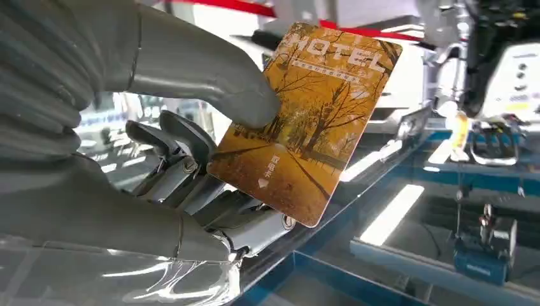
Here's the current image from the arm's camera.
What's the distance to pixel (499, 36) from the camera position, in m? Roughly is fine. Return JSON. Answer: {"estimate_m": 1.40}
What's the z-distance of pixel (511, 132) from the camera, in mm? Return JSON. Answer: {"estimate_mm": 1539}
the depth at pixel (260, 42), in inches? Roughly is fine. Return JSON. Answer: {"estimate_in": 41}
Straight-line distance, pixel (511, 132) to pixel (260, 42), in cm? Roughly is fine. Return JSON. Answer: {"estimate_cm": 151}
